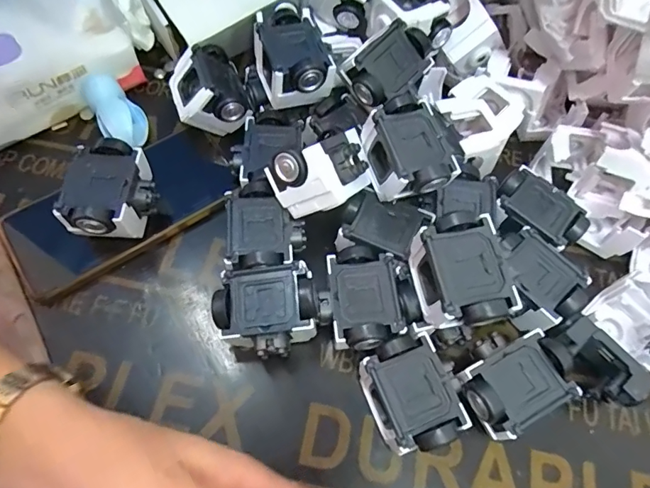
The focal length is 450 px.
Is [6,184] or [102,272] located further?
[6,184]

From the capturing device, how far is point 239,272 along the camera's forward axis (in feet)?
0.916

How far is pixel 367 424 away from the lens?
0.928ft

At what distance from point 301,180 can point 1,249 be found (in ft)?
0.713

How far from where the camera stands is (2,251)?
12.27 inches

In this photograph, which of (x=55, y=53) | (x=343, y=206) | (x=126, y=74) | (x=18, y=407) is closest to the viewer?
(x=18, y=407)

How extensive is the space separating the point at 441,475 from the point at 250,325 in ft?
0.479

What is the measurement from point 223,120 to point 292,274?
0.486 ft

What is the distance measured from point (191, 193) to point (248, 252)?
12.8cm

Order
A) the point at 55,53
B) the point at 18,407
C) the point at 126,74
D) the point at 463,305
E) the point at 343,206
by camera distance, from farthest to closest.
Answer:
1. the point at 126,74
2. the point at 55,53
3. the point at 343,206
4. the point at 463,305
5. the point at 18,407

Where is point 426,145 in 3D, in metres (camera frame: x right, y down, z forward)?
(0.065, -0.064, 0.292)

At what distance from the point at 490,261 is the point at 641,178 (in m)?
0.153

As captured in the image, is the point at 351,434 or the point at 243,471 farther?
the point at 351,434

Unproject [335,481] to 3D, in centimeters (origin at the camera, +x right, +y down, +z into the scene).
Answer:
(0.6, 14.1, 26.8)

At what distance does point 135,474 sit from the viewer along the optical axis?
0.180 meters

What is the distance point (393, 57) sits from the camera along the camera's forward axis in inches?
12.72

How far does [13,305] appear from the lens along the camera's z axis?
0.299 meters

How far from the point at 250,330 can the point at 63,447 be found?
0.352ft

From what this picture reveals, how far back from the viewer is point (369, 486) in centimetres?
26.8

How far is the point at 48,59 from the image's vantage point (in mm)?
330

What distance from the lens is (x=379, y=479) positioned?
10.63 inches

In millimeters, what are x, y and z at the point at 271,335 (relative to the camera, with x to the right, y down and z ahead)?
(-32, 54, 269)

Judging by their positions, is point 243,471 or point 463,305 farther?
point 463,305
